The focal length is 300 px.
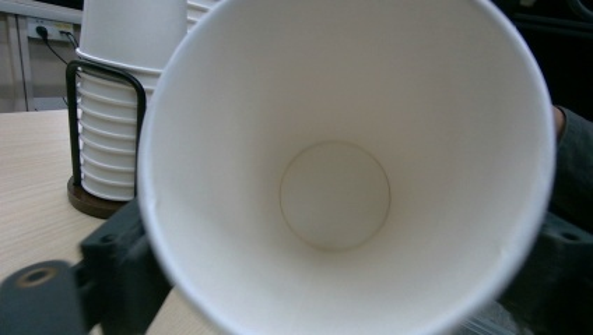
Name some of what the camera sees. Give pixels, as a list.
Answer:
- cup [336, 189]

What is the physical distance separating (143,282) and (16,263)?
21.3 cm

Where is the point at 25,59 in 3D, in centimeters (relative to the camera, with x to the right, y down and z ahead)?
(-119.8, -48.2, 133.4)

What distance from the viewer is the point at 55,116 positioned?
0.455 metres

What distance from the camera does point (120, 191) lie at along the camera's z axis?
266mm

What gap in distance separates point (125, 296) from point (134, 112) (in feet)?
0.702

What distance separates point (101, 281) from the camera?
0.205 feet

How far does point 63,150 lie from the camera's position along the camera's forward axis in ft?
1.192

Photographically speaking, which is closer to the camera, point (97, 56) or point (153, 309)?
point (153, 309)

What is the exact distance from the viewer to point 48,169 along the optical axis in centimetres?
31.8

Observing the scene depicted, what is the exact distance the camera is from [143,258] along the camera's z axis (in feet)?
0.218

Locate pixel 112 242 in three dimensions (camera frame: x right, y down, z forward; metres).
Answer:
(-0.038, 0.015, 0.062)

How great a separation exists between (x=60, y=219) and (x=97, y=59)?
0.137 metres

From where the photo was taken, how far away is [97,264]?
2.44 inches

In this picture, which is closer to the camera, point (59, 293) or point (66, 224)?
point (59, 293)

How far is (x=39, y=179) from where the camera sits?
0.299 meters

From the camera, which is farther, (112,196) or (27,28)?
(27,28)

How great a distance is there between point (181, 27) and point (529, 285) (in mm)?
279
